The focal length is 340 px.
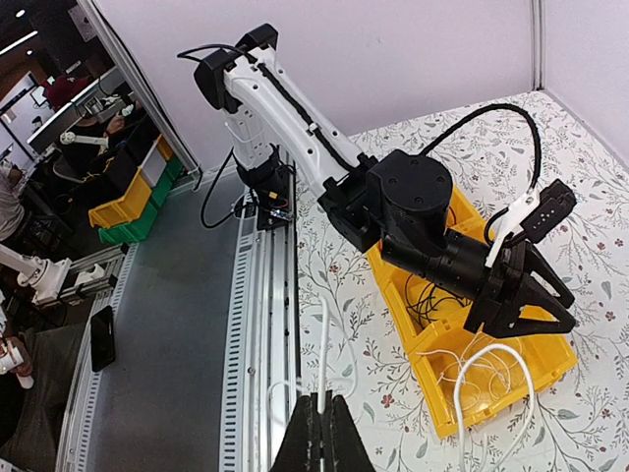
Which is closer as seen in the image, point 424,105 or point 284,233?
point 284,233

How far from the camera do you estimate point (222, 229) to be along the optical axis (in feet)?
2.439

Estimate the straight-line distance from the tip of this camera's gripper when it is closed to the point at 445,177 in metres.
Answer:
0.208

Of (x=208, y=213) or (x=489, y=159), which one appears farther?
(x=208, y=213)

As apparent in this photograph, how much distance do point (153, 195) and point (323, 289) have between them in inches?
23.93

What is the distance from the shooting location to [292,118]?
0.332 metres

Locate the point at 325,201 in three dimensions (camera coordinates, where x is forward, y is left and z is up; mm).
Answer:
(349, -10, 34)

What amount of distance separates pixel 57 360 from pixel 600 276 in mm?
1194

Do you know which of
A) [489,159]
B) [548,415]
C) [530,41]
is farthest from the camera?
[530,41]

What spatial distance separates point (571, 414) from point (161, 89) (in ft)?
3.400

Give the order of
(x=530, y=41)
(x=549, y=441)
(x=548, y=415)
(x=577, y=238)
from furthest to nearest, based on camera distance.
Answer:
(x=530, y=41) > (x=577, y=238) > (x=548, y=415) > (x=549, y=441)

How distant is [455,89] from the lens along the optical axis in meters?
0.791

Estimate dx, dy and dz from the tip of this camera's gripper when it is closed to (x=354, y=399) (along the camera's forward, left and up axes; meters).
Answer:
(0.324, -0.051, -0.174)

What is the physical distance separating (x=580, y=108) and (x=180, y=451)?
109.4 cm

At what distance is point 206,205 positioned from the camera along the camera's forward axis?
2.730ft

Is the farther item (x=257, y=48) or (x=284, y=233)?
(x=284, y=233)

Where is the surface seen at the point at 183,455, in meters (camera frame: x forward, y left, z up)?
(0.425, 0.211, -0.353)

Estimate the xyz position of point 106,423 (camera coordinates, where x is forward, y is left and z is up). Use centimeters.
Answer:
(50.0, 41.3, -37.4)

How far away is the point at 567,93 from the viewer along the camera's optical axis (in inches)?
24.85

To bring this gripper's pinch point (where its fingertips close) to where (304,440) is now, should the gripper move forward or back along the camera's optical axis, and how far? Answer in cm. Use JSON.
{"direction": "back", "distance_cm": 2.6}

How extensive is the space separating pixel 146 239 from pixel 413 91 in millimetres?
813

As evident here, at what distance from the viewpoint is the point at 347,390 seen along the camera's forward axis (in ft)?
1.407

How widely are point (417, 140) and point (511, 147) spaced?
0.217m

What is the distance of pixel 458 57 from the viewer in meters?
0.721

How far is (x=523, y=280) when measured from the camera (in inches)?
9.33

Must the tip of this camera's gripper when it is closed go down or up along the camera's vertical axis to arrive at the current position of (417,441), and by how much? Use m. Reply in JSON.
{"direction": "down", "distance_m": 0.208}

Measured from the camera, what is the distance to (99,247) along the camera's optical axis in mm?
2394
